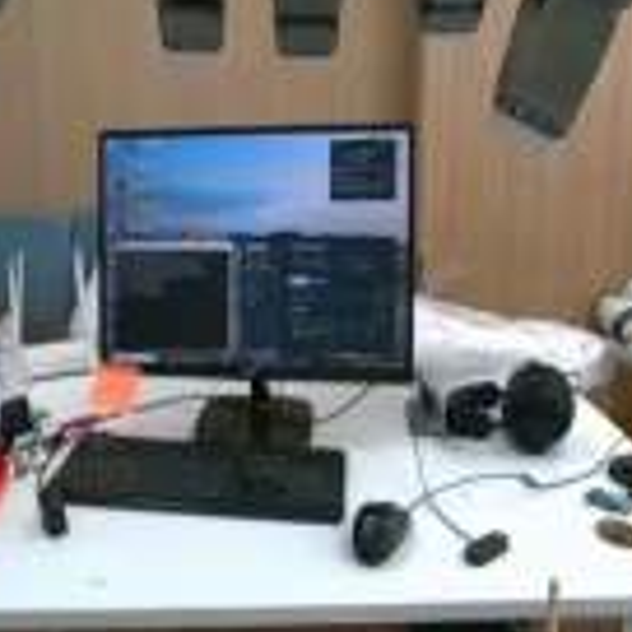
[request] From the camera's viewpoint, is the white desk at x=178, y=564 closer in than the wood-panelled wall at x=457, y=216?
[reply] yep
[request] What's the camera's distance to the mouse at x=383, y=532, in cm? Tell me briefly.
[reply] Maybe 82.5 centimeters.
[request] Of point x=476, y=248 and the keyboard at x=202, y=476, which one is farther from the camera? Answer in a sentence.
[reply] That's point x=476, y=248.
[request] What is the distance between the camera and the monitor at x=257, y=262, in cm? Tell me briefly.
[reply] Approximately 107.7 centimeters.
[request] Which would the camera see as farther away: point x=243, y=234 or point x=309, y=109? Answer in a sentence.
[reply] That would be point x=309, y=109.
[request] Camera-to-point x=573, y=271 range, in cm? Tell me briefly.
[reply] Close to 272.7 centimeters.
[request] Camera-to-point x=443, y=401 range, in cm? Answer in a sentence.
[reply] It's about 117.2 centimeters away.
